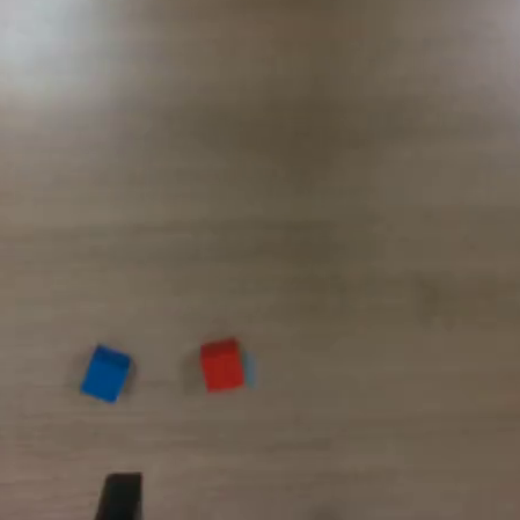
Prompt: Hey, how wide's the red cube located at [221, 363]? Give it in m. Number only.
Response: 0.027

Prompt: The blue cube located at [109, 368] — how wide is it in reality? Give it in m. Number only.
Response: 0.026

